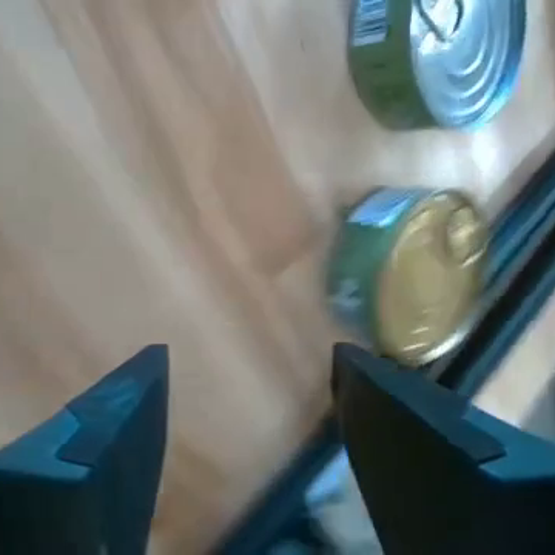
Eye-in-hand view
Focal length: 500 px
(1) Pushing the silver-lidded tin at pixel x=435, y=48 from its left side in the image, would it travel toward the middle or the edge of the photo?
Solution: the edge
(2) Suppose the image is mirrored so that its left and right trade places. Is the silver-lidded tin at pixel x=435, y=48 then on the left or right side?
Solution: left
